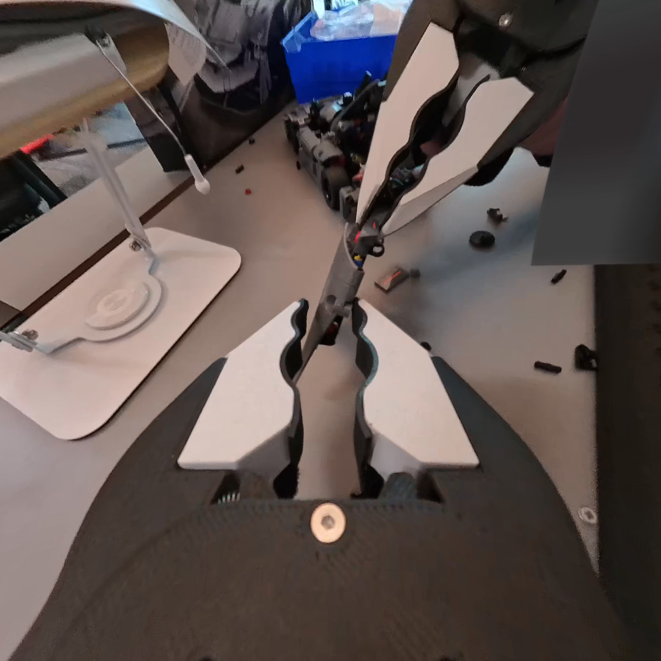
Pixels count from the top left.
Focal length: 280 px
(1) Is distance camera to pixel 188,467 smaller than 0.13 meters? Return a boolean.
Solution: True
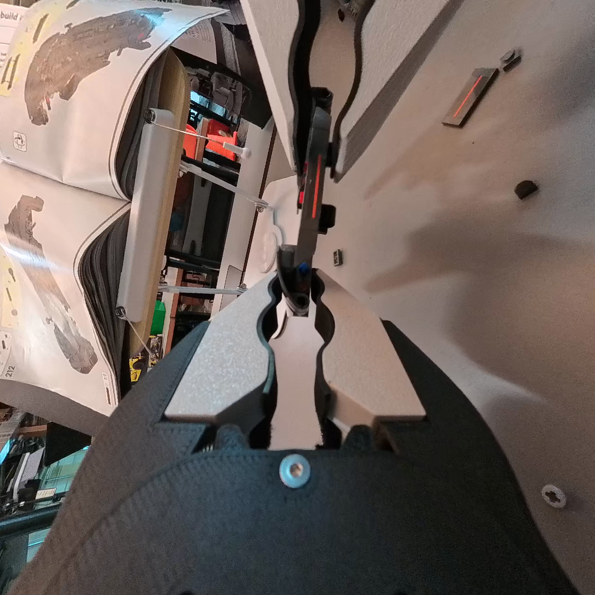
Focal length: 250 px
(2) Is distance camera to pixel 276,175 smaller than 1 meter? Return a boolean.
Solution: True
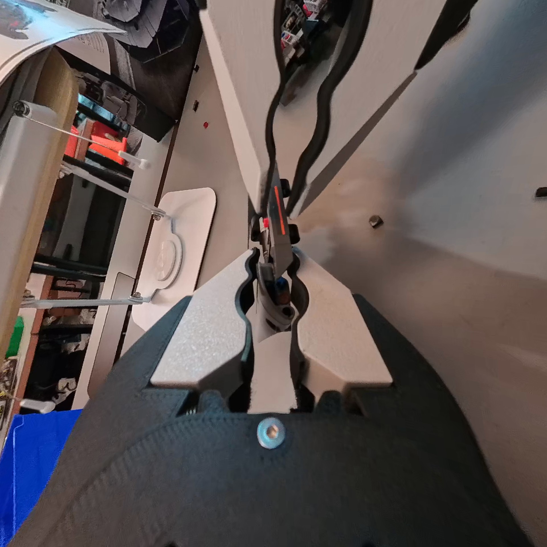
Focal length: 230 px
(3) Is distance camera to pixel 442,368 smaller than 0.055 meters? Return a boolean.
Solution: False
